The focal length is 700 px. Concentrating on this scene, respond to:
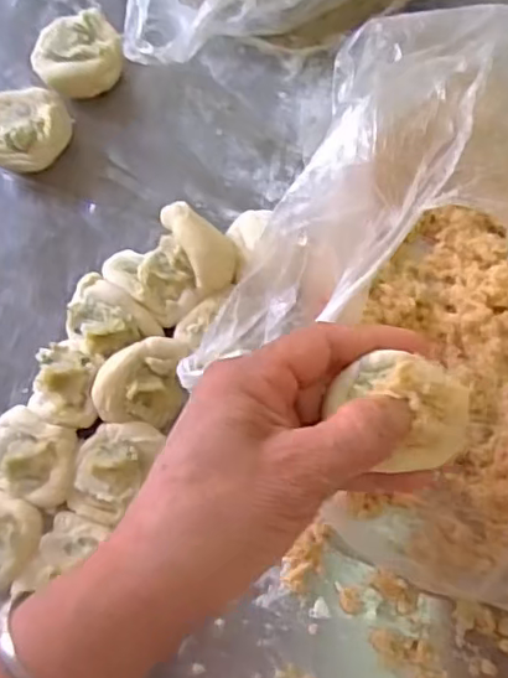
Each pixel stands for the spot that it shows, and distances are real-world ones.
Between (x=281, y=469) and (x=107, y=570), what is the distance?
7.1 centimetres

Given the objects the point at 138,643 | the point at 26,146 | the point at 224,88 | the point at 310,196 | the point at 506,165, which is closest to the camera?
the point at 138,643

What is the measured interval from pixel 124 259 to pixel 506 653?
0.285 metres

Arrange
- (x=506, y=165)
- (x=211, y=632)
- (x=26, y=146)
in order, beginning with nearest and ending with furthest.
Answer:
(x=506, y=165)
(x=211, y=632)
(x=26, y=146)

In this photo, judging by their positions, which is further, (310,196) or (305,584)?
(305,584)

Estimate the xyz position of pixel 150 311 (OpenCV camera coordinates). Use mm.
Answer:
(-55, -14, 378)

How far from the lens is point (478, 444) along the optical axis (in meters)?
0.364

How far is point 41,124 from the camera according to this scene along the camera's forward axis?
1.328 feet

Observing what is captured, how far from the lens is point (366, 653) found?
13.28 inches

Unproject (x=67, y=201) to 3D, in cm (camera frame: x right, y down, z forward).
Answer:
(-10.9, -8.0, 42.6)

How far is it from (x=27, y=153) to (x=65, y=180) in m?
0.031

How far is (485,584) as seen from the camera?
0.336 m

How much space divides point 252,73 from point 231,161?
61 millimetres

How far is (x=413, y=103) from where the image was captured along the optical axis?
0.975 ft

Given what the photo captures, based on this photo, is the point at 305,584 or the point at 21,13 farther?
the point at 21,13

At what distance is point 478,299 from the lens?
1.211 feet

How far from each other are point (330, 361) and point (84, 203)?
20.3 cm

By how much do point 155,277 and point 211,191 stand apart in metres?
0.076

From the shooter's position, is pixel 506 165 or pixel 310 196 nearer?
pixel 506 165

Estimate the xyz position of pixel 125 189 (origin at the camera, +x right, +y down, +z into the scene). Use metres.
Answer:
(-0.075, -0.088, 0.427)

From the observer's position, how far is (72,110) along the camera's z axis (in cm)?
44.1

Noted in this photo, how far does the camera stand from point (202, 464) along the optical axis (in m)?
0.255

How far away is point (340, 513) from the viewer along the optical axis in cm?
35.4
